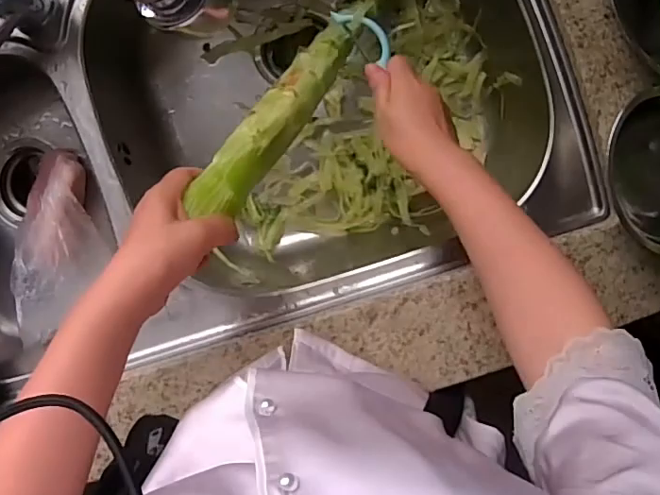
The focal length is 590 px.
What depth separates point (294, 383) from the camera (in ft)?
1.194

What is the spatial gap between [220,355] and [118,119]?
320 millimetres

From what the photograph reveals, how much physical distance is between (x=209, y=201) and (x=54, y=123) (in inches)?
14.00

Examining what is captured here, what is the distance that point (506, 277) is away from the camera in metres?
0.409

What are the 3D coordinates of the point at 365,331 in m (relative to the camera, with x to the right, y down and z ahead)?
(0.033, 0.075, 0.523)

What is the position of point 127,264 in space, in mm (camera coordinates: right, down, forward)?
(-133, 10, 369)

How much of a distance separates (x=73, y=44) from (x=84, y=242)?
0.747 ft

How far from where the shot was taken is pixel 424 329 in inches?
20.64

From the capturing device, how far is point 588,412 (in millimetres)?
291

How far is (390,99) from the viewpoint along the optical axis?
1.641 feet

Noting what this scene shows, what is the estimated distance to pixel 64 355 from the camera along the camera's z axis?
0.350 meters

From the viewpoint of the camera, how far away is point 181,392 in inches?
20.83

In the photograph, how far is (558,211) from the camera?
0.599 meters

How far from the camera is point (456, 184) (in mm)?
454

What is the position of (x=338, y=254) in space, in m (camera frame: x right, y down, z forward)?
(0.011, 0.009, 0.711)

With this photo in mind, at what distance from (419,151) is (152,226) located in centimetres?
22.2
